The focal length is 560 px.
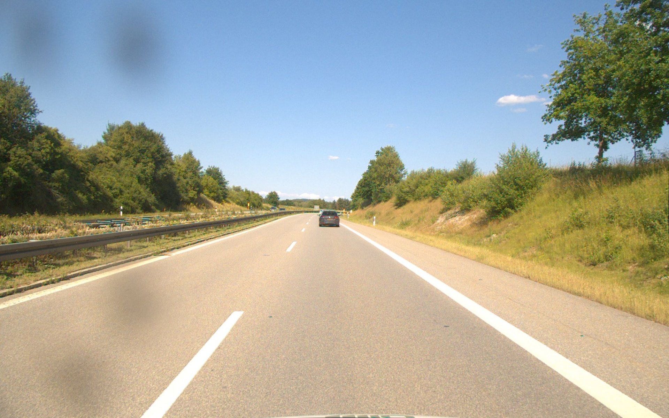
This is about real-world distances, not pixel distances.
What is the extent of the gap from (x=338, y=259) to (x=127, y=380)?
12185 millimetres

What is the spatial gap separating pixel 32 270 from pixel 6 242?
1105 mm

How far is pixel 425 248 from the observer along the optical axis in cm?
2238

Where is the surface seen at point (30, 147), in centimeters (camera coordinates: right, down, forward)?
(-2426, -436, 4410)

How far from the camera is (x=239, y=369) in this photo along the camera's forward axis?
5454mm

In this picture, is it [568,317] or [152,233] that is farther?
[152,233]

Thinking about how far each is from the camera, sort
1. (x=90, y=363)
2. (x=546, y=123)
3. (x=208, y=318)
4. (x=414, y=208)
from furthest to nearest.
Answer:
(x=414, y=208)
(x=546, y=123)
(x=208, y=318)
(x=90, y=363)

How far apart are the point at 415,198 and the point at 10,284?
6975cm

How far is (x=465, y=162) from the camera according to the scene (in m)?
62.6

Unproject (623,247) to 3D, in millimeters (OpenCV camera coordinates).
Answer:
(8841, 1234, 17551)

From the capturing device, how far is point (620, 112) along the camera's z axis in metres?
22.3

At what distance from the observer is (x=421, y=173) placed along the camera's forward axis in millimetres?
79288

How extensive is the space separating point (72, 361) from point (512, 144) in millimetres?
36584

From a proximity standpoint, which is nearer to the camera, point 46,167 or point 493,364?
point 493,364

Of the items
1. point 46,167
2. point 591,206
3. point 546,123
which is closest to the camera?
point 591,206

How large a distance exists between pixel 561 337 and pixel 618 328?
3.60ft

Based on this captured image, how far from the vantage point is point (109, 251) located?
1660cm

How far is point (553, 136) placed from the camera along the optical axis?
36025 millimetres

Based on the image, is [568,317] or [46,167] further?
[46,167]

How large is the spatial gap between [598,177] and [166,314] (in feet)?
85.2

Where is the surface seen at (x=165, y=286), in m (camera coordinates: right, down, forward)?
(-3.42, 1.50, 11.03)

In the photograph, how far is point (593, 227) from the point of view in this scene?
21.0 meters

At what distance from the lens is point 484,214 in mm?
37551
